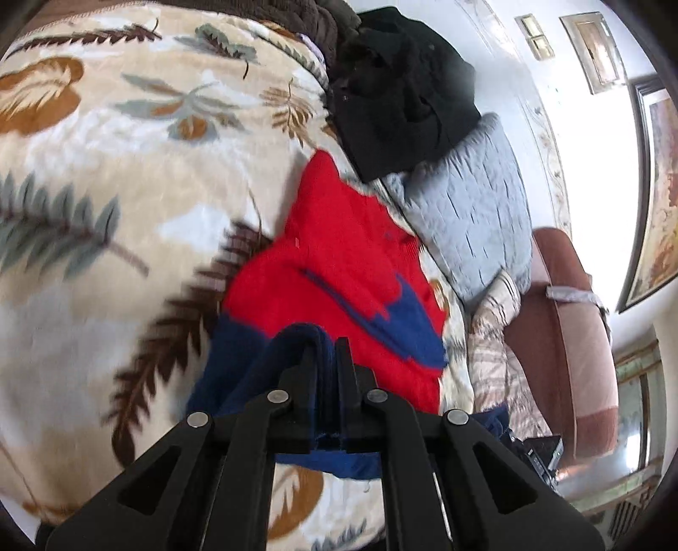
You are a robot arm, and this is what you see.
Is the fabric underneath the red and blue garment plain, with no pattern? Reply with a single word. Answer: No
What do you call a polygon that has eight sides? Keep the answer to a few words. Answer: An octagon
Farther one, the cream leaf-print blanket at pixel 126,169 or the small red sweater at pixel 339,254? Answer: The small red sweater.
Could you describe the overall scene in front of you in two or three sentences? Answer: A red and blue garment lies on a cream cover printed with brown and grey-green leaves, and part of its blue fabric is at my black gripper. Behind it are a black garment, a grey quilted item and some other soft furnishings. A white wall with a framed picture is off to the right, and the view is curved as if through a wide-angle lens.
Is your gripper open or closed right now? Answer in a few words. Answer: Closed, pinching blue fabric
